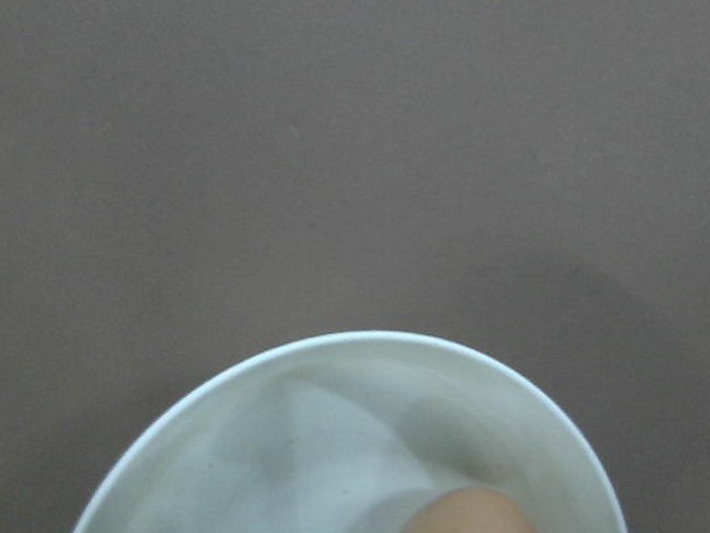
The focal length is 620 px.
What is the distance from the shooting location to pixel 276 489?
0.567 ft

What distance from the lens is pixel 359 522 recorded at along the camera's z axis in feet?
0.577

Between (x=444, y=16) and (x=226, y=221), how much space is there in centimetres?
8.8

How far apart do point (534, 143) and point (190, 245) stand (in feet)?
0.343

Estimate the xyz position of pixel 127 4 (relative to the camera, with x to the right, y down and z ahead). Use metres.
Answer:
(-0.062, -0.072, 0.171)

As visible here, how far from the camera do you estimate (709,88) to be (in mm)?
194

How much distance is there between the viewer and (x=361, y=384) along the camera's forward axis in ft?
0.571

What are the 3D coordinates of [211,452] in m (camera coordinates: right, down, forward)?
(-0.038, 0.050, 0.168)

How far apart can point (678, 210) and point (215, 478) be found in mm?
159

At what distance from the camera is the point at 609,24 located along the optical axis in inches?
7.50

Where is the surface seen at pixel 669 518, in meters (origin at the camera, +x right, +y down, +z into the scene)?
(0.095, 0.077, 0.186)

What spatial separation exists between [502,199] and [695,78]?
78 millimetres

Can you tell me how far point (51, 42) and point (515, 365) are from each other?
15.7cm

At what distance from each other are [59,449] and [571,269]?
151mm

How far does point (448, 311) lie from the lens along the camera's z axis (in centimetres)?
18.0

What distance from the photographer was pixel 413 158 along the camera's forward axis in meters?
0.180

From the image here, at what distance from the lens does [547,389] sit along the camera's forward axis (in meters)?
0.183

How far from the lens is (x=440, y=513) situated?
163 millimetres
